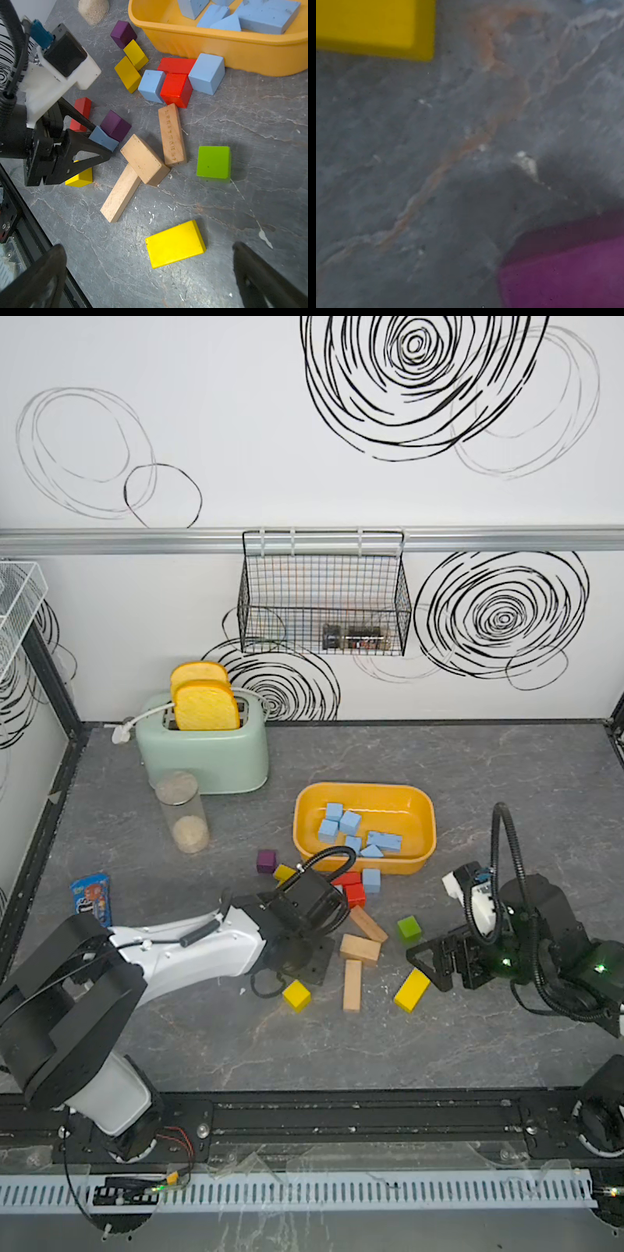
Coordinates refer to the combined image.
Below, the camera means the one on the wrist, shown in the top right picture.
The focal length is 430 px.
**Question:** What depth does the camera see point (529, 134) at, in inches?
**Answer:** 3.9 inches.

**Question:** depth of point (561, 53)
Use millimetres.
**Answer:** 98 millimetres.

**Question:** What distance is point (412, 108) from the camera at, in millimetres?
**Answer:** 106 millimetres.

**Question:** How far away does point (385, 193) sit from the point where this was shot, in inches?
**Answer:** 4.3 inches.

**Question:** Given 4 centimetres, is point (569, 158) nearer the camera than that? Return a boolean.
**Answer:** False

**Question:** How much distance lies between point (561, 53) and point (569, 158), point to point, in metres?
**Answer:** 0.022 metres.

